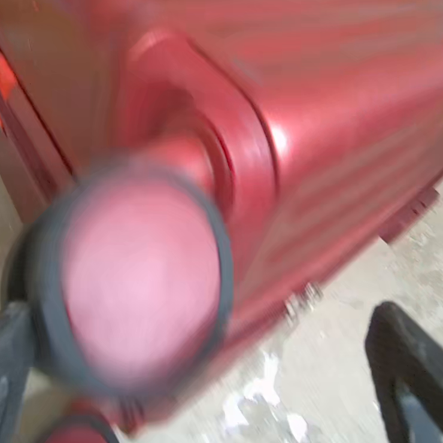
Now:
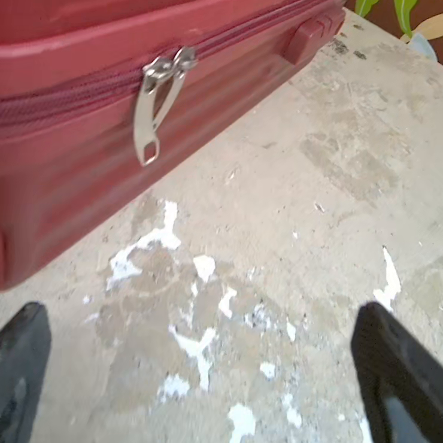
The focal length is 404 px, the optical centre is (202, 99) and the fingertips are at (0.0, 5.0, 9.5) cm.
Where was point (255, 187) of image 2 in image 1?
[342, 349]
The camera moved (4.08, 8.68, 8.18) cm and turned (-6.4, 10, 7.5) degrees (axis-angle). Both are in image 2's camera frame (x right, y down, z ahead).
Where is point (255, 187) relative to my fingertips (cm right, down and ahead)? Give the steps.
In image 1: (342, 349)
Lens distortion: small, but non-square pixels can throw off triangulation
Estimated depth: about 30.7 cm
Right of the camera: about 4.0 cm
Down from the camera: about 6.2 cm
Offset = (right, down, depth) - fingertips = (4.0, 6.2, 30.7) - (0.0, 5.0, 9.5) = (4.0, 1.2, 21.2) cm
Between the fingers? no
